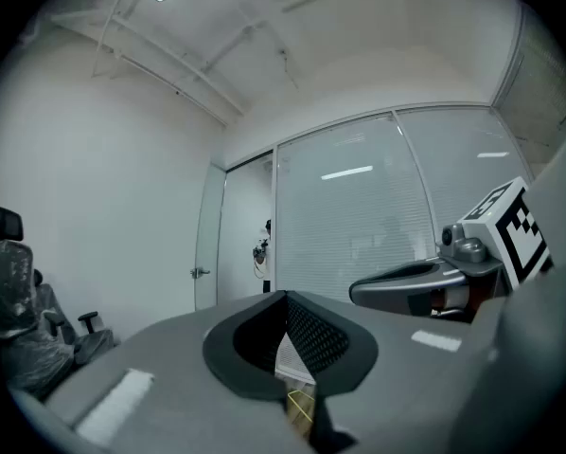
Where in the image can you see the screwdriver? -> I can't tell, because I don't see any screwdriver.
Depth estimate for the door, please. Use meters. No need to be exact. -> Estimated at 1.7 m.
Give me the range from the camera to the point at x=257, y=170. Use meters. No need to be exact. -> 1.5 m.
